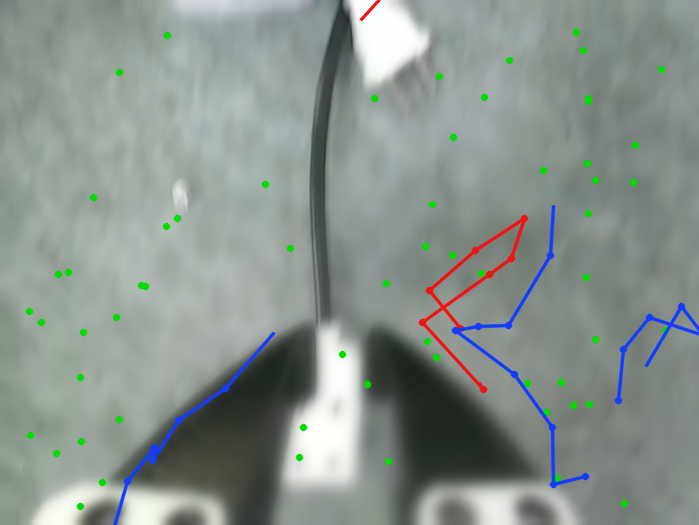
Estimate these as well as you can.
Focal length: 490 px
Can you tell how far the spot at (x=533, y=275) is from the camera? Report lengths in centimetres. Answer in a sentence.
The camera is 19.8 centimeters from the spot at (x=533, y=275).
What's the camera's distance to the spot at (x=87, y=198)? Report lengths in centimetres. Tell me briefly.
Depth: 18.6 centimeters.
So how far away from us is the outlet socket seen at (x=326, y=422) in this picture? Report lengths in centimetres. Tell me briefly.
17.5 centimeters or so.
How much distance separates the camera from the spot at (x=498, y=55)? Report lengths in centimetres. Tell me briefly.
18.7 centimeters or so.
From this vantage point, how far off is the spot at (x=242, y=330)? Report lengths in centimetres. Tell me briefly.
Looks like 19.4 centimeters.
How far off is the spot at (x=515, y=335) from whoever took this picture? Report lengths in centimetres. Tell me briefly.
Approximately 20.1 centimeters.
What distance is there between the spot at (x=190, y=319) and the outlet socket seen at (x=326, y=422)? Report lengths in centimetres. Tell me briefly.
About 6.6 centimeters apart.
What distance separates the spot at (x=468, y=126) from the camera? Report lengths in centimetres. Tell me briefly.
19.0 centimeters or so.
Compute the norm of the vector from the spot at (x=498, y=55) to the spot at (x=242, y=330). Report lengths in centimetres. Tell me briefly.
About 14.3 centimeters.
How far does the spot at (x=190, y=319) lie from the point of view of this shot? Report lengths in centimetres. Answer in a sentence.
I'd estimate 19.3 centimeters.
